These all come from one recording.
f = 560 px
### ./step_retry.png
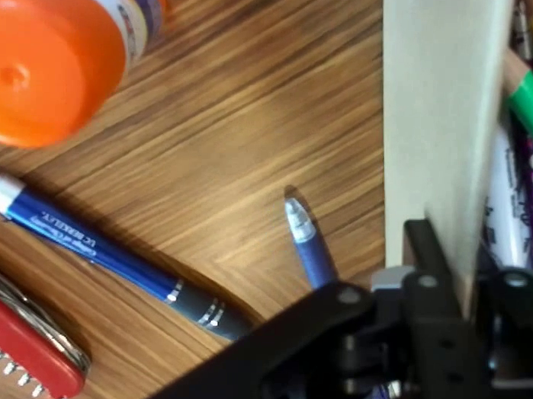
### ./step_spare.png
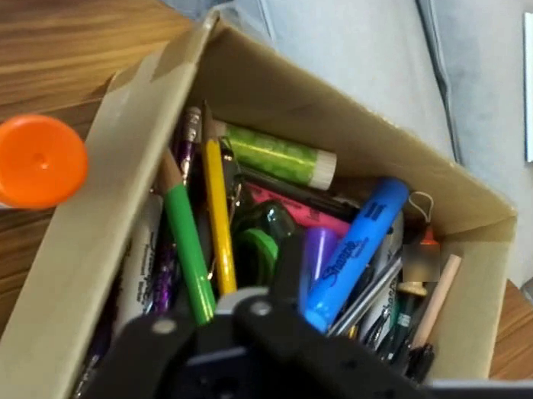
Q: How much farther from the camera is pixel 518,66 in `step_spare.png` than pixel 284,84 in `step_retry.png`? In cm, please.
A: 59.5
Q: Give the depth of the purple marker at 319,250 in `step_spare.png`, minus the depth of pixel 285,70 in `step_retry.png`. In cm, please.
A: 5.4
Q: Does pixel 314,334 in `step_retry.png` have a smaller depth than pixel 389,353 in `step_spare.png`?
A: yes
